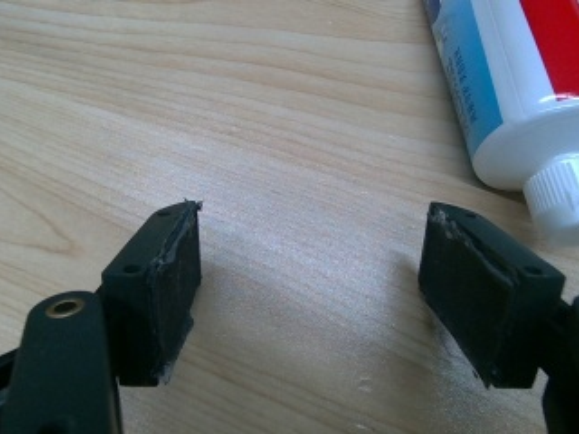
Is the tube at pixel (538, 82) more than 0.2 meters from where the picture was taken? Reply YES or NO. NO.
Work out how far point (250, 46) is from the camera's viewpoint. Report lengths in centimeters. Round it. Approximately 15 centimeters.
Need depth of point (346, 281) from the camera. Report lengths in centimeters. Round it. Somewhere near 11 centimeters.
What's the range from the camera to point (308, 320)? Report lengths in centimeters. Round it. That's 10 centimeters.
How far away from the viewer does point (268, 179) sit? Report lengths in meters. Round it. 0.12 meters or so.
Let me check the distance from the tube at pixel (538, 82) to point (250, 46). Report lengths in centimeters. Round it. The distance is about 10 centimeters.
